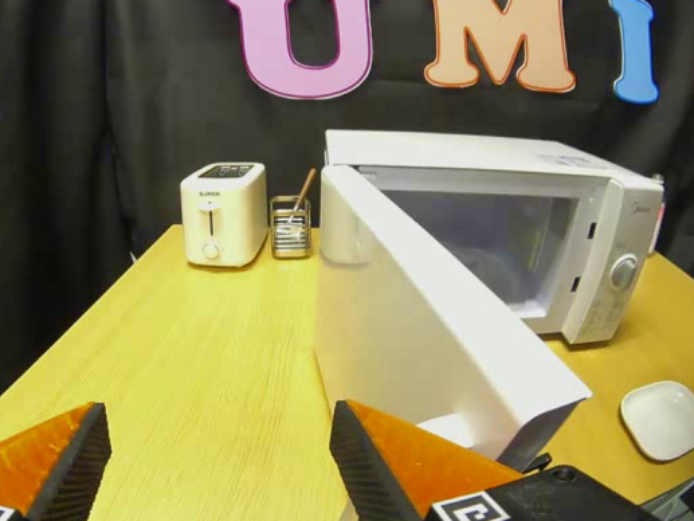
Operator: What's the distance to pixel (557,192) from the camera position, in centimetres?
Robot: approximately 41.2 cm
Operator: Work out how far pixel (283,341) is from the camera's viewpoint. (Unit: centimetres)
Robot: approximately 48.8 cm
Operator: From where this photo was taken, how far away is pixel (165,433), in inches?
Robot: approximately 13.2 in
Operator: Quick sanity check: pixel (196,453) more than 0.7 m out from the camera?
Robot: no
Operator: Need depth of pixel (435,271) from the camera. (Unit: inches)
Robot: approximately 8.2 in
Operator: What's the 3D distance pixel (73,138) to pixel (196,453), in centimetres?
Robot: approximately 71.0 cm
